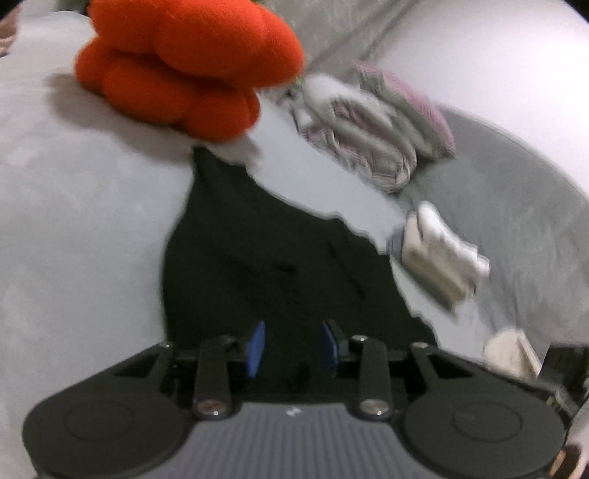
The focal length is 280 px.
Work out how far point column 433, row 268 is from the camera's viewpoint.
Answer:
51.9 centimeters
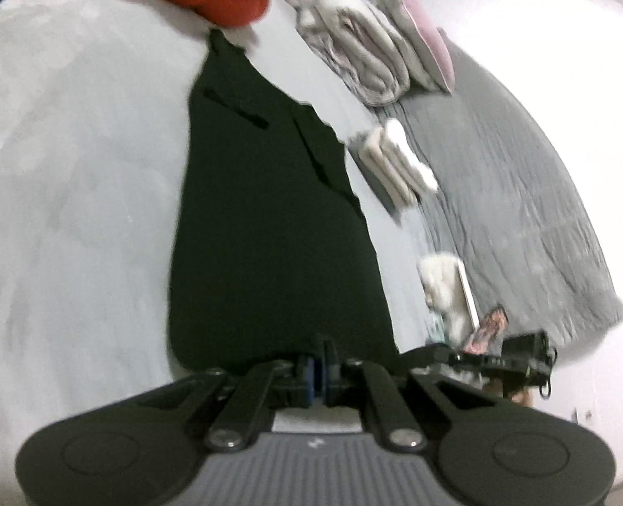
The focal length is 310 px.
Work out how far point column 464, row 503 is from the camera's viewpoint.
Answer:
3.5 centimeters
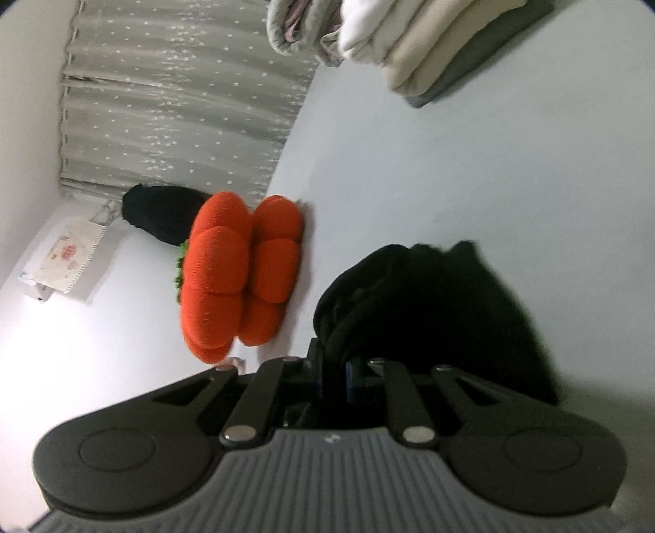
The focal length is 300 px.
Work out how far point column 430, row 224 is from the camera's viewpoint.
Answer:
25.6 centimeters
